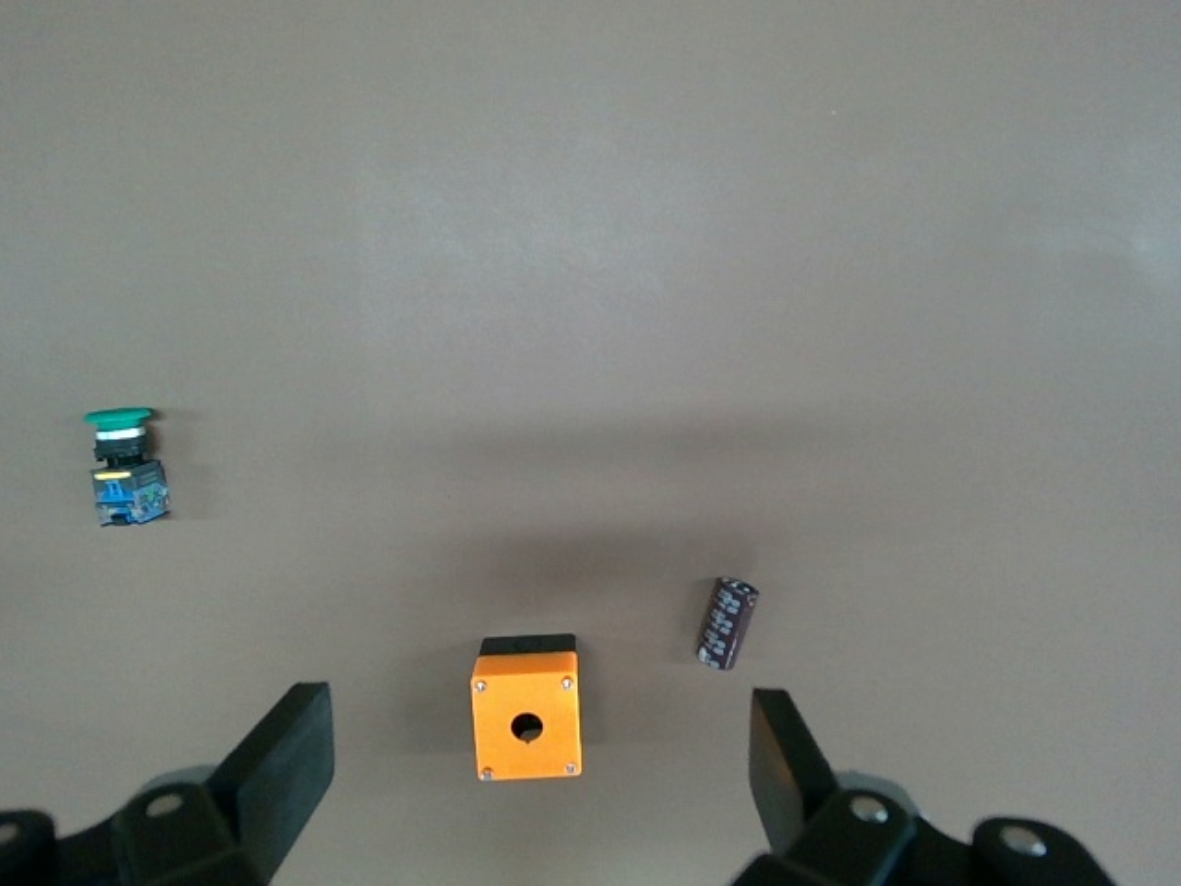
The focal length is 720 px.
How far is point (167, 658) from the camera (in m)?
0.54
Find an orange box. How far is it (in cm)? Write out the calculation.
Pixel: (526, 707)
Edge pixels: (522, 637), (530, 779)
Size in pixels = sqrt((530 - 522)**2 + (779 - 637)**2) = 142 px
True size ~ 9.8 cm
Distance from the camera = focal length * true size / size in pixels = 720 * 9.8 / 142 = 49.7 cm
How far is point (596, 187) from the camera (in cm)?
48.6
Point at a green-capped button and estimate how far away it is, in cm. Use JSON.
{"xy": [122, 464], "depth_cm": 47.9}
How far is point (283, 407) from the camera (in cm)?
50.5
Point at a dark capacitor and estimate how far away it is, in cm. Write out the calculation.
Pixel: (727, 619)
Edge pixels: (710, 667), (739, 579)
Size in pixels = sqrt((739 - 710)**2 + (667 - 579)**2) = 93 px
True size ~ 6.8 cm
Distance from the camera = focal length * true size / size in pixels = 720 * 6.8 / 93 = 52.6 cm
